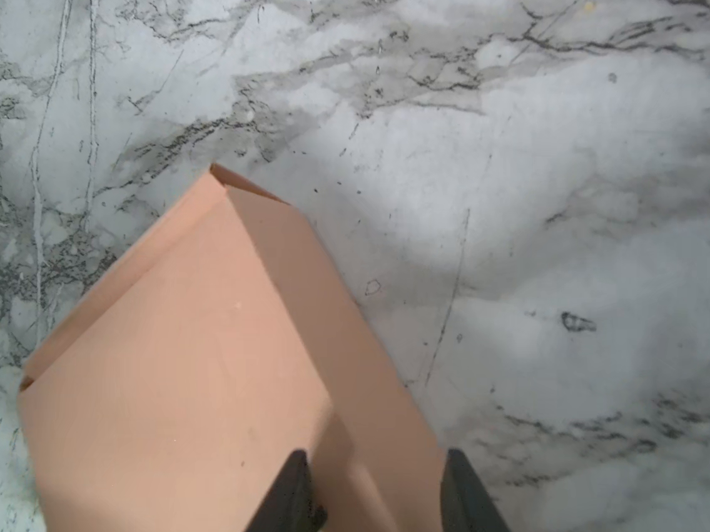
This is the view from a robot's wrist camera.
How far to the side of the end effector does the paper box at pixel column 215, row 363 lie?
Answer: Left 4.4 cm
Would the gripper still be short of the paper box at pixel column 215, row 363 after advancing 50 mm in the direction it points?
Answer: No
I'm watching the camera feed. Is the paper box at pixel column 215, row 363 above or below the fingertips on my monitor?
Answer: Above
